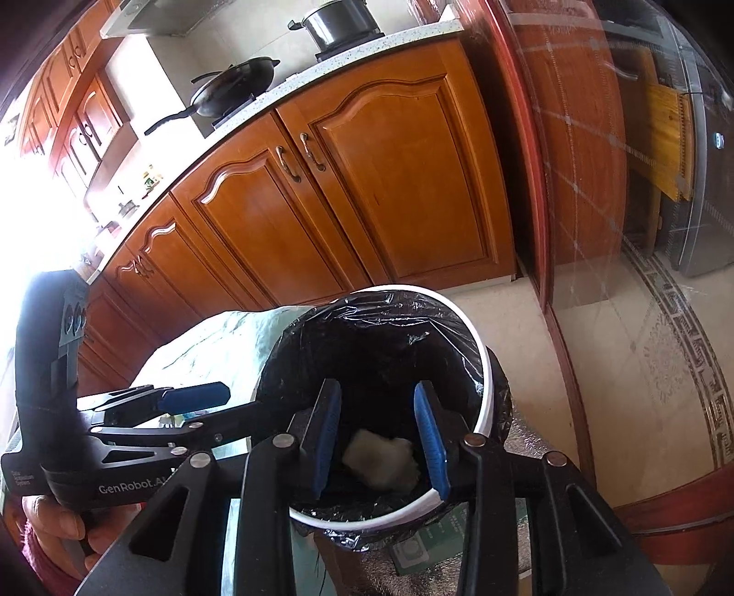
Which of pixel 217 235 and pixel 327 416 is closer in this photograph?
pixel 327 416

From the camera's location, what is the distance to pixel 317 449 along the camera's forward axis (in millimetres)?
79

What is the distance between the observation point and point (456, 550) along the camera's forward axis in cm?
25.4

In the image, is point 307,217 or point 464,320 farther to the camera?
point 307,217

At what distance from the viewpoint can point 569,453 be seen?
0.459 metres

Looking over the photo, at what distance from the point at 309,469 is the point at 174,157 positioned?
1.338 meters

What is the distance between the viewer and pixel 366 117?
521mm

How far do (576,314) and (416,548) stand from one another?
1.666ft

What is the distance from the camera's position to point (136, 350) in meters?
1.159

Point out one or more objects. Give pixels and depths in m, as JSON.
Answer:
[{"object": "black pan", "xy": [234, 90], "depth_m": 0.603}]

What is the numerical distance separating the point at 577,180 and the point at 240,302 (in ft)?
3.634

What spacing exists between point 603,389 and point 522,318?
1.384 feet

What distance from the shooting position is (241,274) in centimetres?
91.7

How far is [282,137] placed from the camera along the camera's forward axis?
0.561 metres

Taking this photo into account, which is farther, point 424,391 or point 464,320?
point 464,320

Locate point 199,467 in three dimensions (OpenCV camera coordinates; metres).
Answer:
(-0.050, 0.044, 0.062)

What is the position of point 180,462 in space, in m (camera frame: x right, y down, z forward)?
(-0.077, 0.059, 0.082)

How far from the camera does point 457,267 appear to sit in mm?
817
